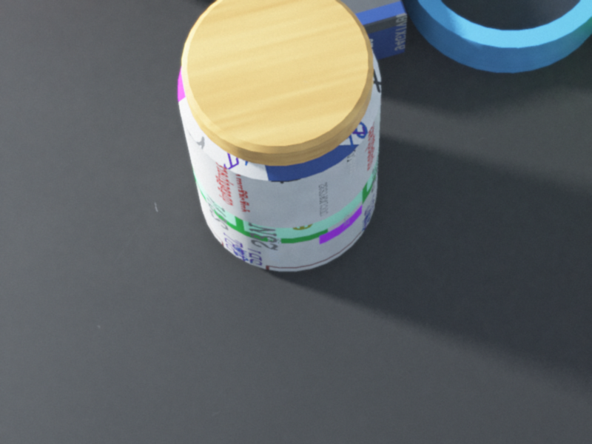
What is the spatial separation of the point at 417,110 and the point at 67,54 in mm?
155

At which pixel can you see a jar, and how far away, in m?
(283, 128), 0.577 m

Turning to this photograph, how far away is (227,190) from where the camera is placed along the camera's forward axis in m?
0.616

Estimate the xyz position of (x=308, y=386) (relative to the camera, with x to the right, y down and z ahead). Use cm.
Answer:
(0.5, 6.7, 67.2)

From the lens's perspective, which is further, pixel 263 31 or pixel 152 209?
pixel 152 209

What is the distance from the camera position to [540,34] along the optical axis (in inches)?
27.52

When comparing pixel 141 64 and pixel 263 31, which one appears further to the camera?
pixel 141 64

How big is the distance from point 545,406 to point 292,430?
10.2 cm

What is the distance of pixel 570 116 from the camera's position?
711mm

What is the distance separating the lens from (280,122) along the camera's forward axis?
578 millimetres

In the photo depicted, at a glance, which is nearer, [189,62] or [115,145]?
[189,62]

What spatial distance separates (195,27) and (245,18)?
0.71 inches

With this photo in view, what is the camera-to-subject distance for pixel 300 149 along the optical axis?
57.6 cm

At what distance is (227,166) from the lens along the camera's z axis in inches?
23.39

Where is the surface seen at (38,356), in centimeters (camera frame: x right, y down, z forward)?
(-10.6, 5.5, 68.0)

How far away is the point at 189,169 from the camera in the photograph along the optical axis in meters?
0.708

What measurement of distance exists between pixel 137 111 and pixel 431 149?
128 mm

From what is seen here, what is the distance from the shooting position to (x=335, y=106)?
1.902 feet
